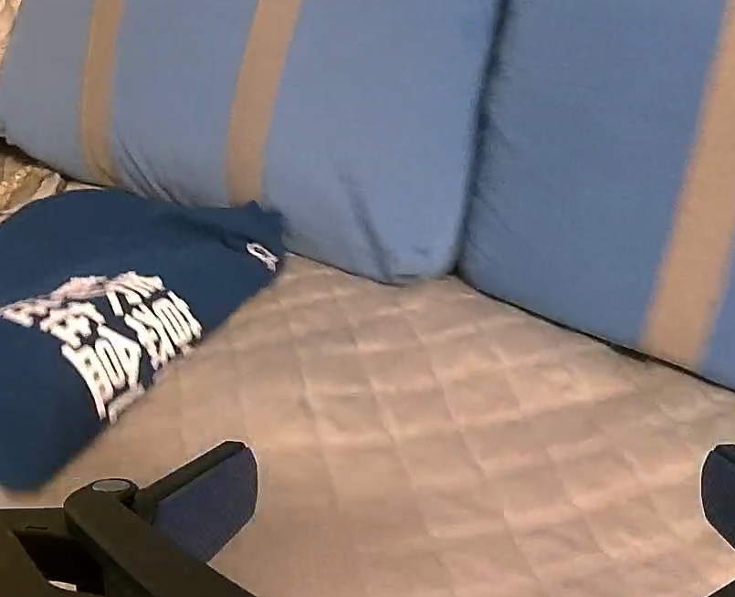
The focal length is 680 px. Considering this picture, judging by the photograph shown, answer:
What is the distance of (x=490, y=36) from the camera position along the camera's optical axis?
0.481 m

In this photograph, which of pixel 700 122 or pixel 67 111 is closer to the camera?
pixel 700 122

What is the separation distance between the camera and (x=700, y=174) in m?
0.392

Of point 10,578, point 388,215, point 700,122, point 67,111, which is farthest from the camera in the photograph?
point 67,111

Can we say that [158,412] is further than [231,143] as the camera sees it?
No

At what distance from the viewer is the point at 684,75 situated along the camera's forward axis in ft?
1.266

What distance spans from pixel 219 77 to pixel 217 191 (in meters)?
0.101

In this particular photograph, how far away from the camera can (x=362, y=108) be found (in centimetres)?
51.1

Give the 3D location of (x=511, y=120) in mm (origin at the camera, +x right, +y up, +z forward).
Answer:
(100, 127, 466)

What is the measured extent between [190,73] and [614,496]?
1.564 ft

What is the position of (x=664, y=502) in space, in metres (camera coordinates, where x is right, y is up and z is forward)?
(0.175, -0.125, 0.373)

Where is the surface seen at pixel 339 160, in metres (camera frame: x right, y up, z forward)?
(-0.023, 0.107, 0.527)

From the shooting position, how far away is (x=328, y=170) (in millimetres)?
533

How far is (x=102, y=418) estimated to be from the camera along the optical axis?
0.421 metres

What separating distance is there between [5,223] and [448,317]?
41.4 cm

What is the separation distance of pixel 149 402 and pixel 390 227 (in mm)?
221

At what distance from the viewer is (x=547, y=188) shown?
1.503 feet

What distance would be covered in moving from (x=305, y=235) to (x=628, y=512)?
13.36 inches

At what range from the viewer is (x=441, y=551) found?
36.1 cm

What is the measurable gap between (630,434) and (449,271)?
194 mm

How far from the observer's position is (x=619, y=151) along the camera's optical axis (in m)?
0.421

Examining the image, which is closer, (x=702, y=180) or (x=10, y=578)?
(x=10, y=578)

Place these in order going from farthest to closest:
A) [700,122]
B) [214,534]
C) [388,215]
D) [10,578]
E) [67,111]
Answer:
[67,111]
[388,215]
[700,122]
[214,534]
[10,578]
